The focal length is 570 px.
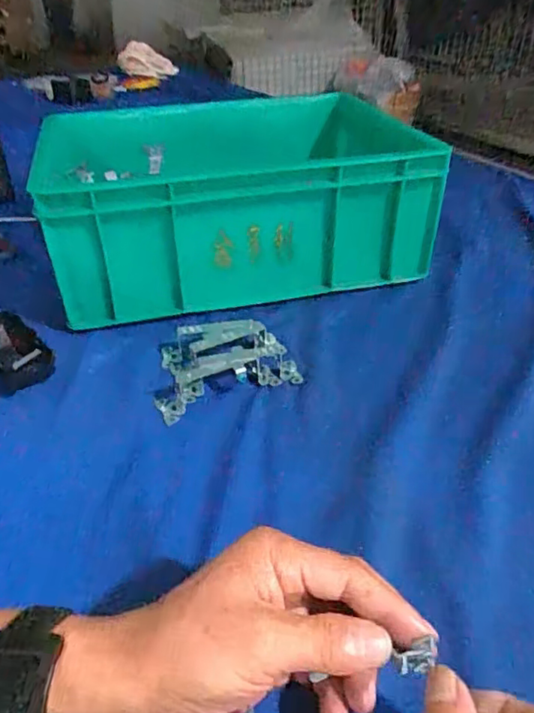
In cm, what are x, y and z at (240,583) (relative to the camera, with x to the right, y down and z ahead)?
(-1.2, 10.0, 25.0)

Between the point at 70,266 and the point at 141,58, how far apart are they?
4.487 ft

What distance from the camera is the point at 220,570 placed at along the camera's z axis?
256mm

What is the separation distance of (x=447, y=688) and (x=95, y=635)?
0.495ft

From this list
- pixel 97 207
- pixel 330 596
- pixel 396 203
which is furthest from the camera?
pixel 396 203

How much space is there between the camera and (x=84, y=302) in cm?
55.4

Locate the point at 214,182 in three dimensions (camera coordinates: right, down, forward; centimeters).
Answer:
(-4.7, -15.8, 51.3)

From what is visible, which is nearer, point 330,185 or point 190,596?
point 190,596

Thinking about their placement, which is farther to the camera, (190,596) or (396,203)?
(396,203)

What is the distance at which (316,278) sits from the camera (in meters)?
0.615

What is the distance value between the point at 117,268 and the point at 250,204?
0.465ft

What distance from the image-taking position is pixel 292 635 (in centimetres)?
23.8

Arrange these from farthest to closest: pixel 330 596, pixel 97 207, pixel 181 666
pixel 97 207
pixel 330 596
pixel 181 666

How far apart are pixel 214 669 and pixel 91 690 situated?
5.5 cm

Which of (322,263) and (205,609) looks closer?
(205,609)

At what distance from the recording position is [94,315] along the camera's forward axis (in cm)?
56.2

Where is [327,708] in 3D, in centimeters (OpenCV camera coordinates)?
(2.8, 16.2, 26.0)

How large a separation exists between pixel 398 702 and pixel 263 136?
683 mm

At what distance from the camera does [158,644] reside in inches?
9.40

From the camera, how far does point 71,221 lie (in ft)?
1.658

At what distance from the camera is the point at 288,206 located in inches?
21.70

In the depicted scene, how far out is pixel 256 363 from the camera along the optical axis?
0.490 meters

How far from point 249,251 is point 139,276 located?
0.115 m
